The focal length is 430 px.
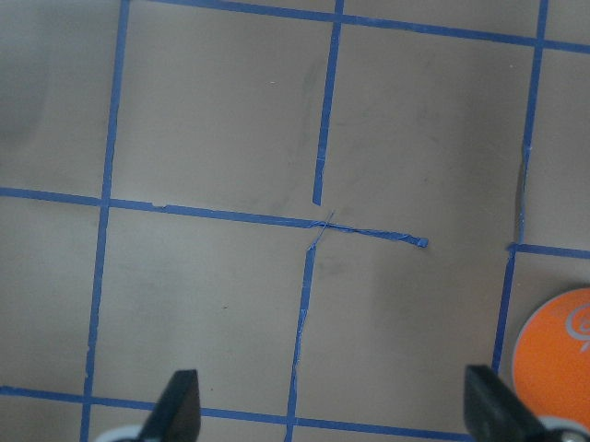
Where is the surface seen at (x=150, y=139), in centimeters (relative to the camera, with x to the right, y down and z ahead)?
(-16.8, -9.6, 49.3)

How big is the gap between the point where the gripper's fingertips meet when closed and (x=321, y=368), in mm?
367

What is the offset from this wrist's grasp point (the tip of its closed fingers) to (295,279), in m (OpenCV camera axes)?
(-0.013, 0.009, 0.343)

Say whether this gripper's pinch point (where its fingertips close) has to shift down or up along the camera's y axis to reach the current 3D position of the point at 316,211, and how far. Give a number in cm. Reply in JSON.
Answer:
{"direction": "up", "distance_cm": 7.1}

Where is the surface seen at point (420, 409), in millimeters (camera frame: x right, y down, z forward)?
(149, 224, 512)

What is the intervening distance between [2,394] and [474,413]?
56.9cm

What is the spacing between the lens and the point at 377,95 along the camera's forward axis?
49.3 cm

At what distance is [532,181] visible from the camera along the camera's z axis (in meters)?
0.499

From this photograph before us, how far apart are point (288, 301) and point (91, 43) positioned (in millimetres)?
373

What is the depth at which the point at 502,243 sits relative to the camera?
1.650ft

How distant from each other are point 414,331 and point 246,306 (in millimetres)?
201

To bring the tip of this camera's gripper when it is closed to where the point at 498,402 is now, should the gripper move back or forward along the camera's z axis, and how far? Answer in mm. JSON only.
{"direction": "back", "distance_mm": 40}

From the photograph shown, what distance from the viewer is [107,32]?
48.6cm

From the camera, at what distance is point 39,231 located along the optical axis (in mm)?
497

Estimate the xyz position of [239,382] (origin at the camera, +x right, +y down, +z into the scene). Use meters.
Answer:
(-0.068, 0.190, 0.509)

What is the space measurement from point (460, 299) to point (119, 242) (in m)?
0.406

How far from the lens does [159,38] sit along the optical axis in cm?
48.7

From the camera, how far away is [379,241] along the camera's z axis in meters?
0.502

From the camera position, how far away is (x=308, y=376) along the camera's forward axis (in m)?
0.509

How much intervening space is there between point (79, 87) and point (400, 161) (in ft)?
1.242

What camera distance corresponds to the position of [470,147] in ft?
1.630

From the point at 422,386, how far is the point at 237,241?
0.280 meters
